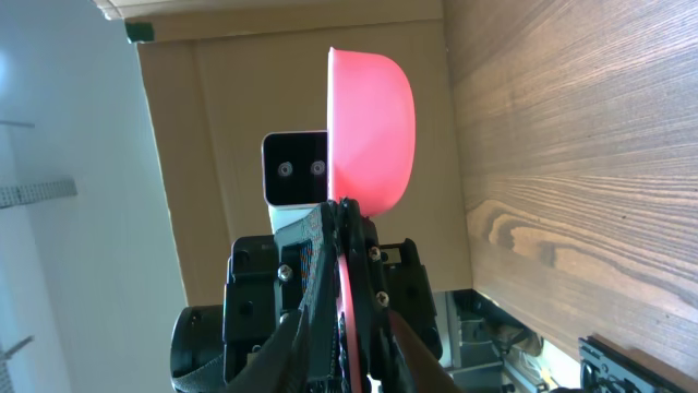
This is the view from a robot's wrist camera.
Input: Check: the point at (563,294) nearer than 1100 mm to camera? Write 1 for yes and 0 for no.
Output: 1
Input: What is the distance between the camera and the point at (103,217) (mm)?
Output: 2472 mm.
Input: What is the distance between the point at (563,294) and the point at (113,325), measured point to point (mm)?
Output: 2961 mm.
Input: If you stretched a string from the point at (103,217) straight to the point at (357,324), how long would it be (mm)?
Output: 2929 mm.
Input: Checking: how far is the point at (211,39) from the point at (620,257) (mm)?
Output: 885 mm.
Input: Depth estimate for the point at (660,134), please. In mm, please.
Output: 368 mm.
